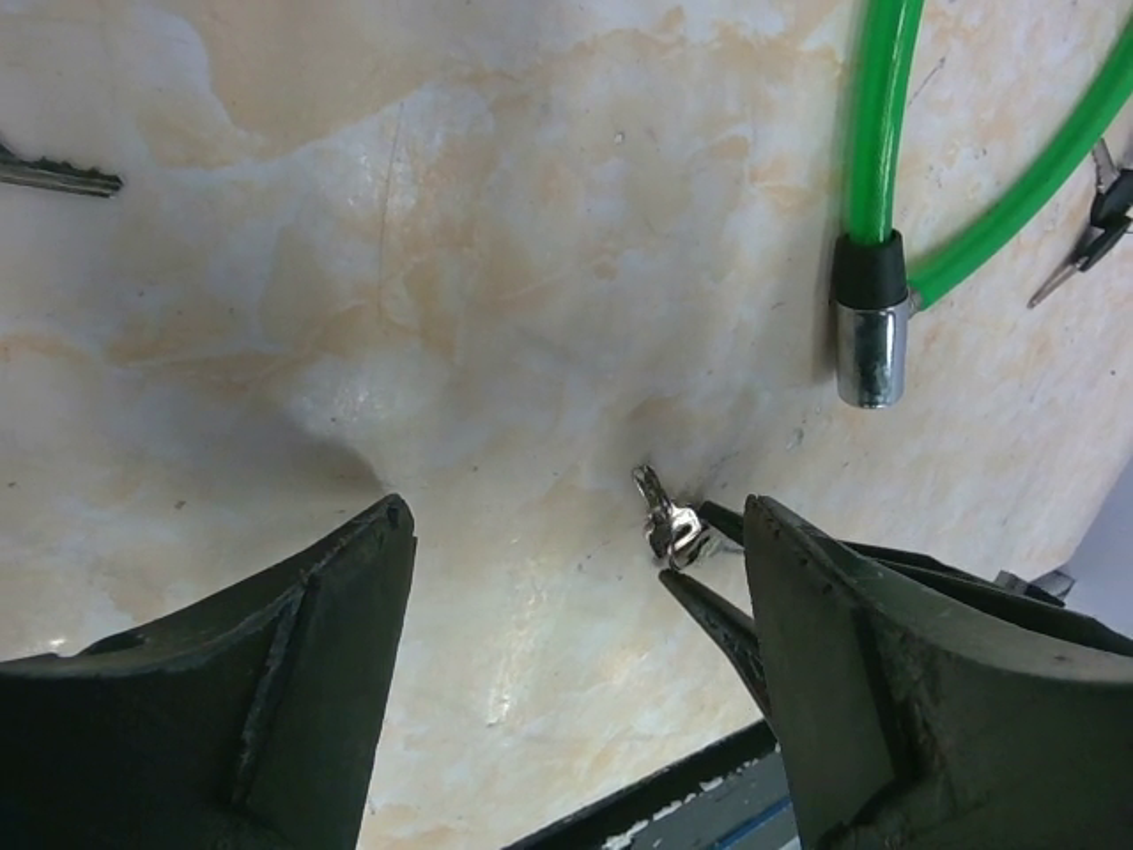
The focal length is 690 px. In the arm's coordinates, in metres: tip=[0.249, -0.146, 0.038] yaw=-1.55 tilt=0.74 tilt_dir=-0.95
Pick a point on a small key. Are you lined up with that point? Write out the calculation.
Small key: pixel (53, 176)
Where the gripper would land if it went straight down: (508, 459)
Error right in the picture ≈ -0.072 m
Error up in the picture ≈ 0.075 m
Picture right, in the arm's axes = (cos(yaw), sin(yaw)) = (cos(-1.55), sin(-1.55)) = (0.021, -1.000)
Picture up, in the arm's axes = (-sin(yaw), cos(yaw)) = (1.000, 0.021)
Move = error right × picture right + error up × picture up = -0.072 × (0.021, -1.000) + 0.075 × (1.000, 0.021) = (0.073, 0.074) m
Target = tip + move = (0.249, -0.146) + (0.073, 0.074) = (0.322, -0.072) m
Distance to move = √(0.073² + 0.074²) = 0.104 m
Lined up (within 0.02 m)? 0.104 ≥ 0.02, so no
